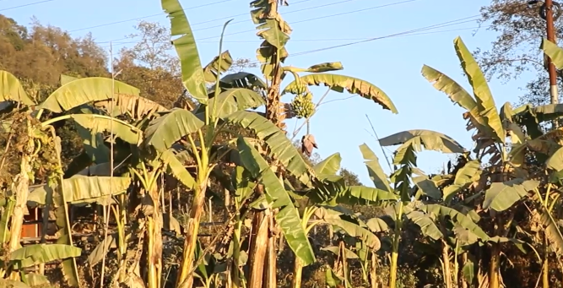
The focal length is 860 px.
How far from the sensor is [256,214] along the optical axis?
37.8 feet

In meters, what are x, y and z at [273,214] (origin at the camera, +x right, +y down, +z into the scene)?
(-0.11, 0.95, 11.50)

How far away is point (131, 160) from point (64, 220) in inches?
52.3

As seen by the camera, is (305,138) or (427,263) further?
(427,263)

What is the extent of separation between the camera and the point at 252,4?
1155 cm

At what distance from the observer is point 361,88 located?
39.6 feet

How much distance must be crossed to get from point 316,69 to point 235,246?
264cm

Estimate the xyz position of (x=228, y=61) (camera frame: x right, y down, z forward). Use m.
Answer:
(-0.73, -1.14, 11.89)

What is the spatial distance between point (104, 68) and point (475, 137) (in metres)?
29.0

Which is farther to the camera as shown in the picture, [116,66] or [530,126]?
[116,66]

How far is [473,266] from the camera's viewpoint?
13372 millimetres

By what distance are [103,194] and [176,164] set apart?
1.11 metres

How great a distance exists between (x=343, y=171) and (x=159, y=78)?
6.06 m

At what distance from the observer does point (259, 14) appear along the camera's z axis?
11487 mm

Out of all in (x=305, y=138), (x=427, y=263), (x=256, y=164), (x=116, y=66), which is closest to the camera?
(x=256, y=164)

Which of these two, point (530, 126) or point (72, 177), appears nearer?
point (72, 177)

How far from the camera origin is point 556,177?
1171 centimetres

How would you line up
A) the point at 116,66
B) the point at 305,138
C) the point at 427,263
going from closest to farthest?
the point at 305,138 < the point at 427,263 < the point at 116,66

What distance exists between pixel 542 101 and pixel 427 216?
522 inches

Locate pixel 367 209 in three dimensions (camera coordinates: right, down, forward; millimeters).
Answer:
(1876, 1416, 18600)

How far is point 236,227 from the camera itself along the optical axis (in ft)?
37.3

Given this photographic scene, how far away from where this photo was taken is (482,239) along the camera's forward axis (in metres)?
12.4

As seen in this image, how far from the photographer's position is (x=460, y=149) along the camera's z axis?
42.9 ft
